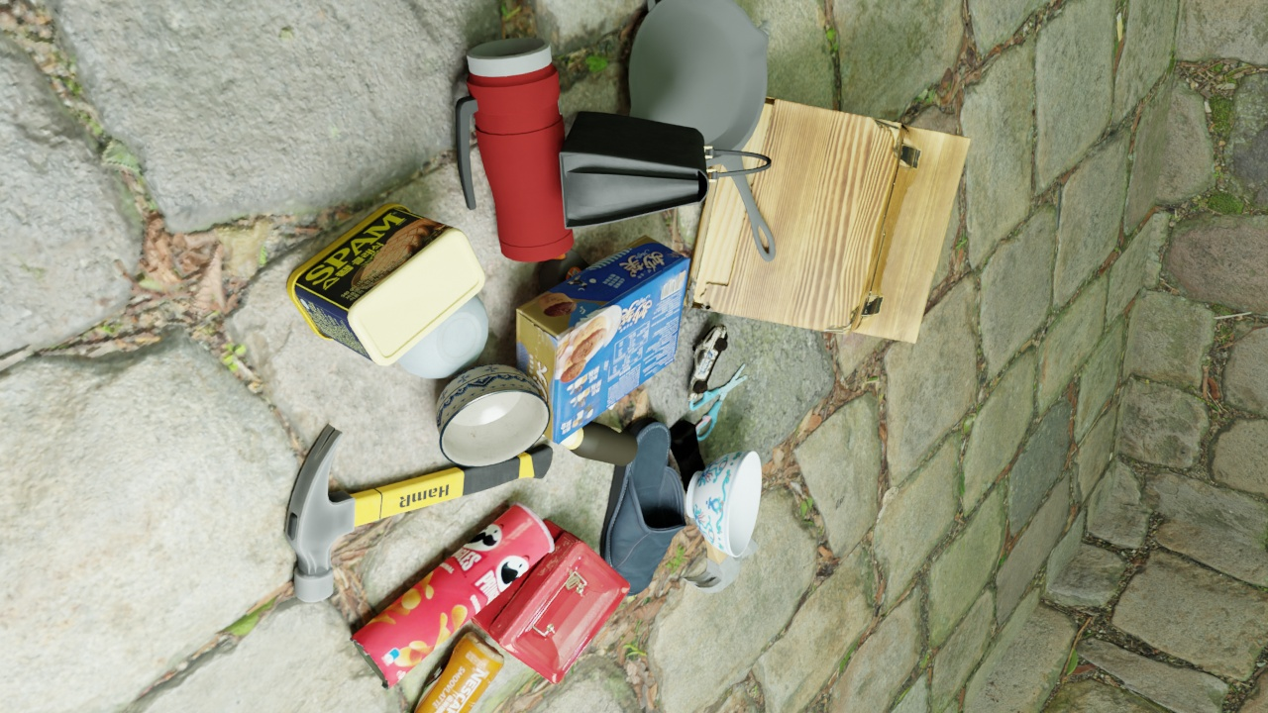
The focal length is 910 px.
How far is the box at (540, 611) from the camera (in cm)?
111.1
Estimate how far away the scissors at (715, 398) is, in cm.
129.6
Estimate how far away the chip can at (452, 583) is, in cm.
99.8
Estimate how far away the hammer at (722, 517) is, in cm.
133.8
